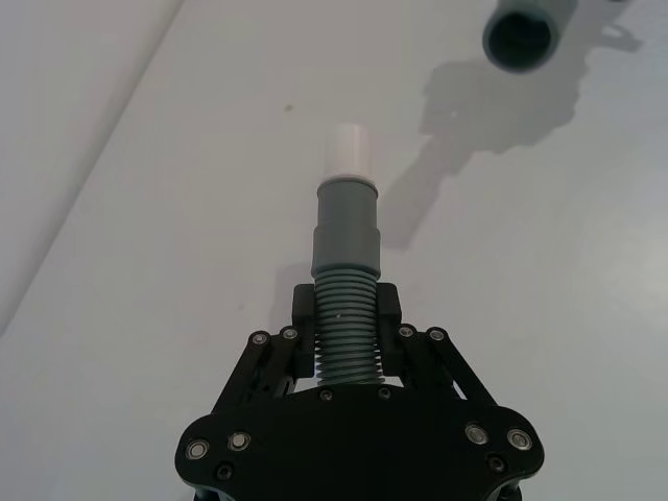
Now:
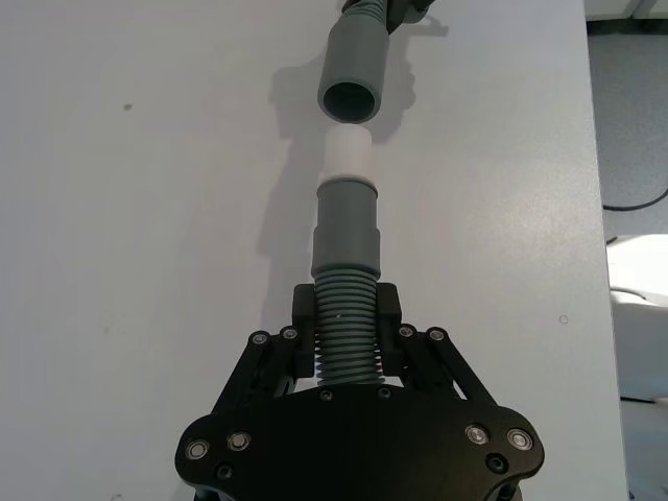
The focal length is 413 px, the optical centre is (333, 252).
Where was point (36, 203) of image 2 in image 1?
[203, 188]
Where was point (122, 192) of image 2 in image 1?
[273, 188]
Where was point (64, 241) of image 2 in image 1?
[220, 225]
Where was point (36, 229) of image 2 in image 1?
[200, 210]
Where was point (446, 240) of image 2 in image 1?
[596, 285]
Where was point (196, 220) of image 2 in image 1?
hidden
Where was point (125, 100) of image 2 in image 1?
[287, 103]
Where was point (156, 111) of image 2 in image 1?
[312, 115]
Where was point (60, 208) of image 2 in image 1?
[220, 195]
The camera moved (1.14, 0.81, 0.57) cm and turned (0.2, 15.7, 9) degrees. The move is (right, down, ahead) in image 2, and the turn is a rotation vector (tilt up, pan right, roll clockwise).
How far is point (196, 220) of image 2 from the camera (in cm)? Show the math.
In image 1: hidden, so can't triangulate
Estimated depth ~ 27.9 cm
